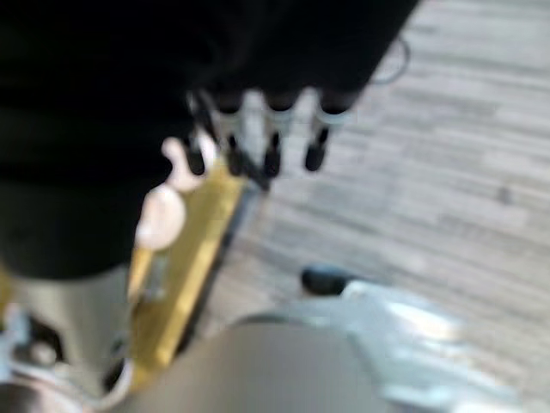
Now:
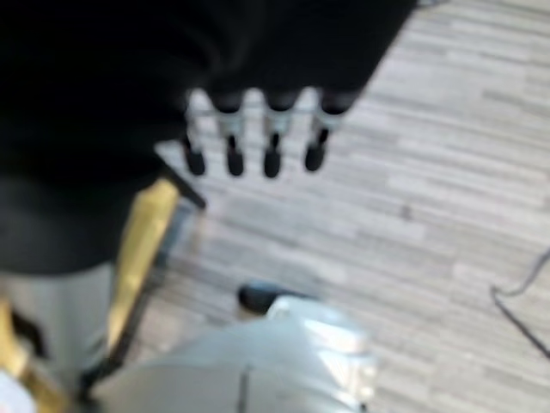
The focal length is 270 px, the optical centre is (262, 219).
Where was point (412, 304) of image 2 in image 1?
[507, 300]
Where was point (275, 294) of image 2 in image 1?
[343, 279]
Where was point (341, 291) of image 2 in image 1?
[419, 280]
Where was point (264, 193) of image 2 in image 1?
[332, 174]
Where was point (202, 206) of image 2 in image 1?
[266, 188]
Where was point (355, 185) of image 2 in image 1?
[439, 163]
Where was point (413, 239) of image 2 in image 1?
[512, 226]
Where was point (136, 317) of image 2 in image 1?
[205, 291]
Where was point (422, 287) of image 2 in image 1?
[520, 282]
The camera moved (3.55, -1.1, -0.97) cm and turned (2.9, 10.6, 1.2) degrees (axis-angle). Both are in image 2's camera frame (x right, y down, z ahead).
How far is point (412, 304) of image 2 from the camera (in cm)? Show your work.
In image 1: (507, 300)
Lens distortion: small
Corrected for the turn = (507, 300) rotated by (-2.9, -10.6, -1.2) degrees = (432, 299)
Disparity in x = 432 - 412 = 20 px
Pixels from centre = 432 - 262 = 170 px
Depth = (focal length * move right - pixels from centre * move ahead) / disparity = (270 * 3.55 - 170 * (-0.97)) / 20 = (958.5 - (-164.9)) / 20 = 1123.4 / 20 = 56.2 cm
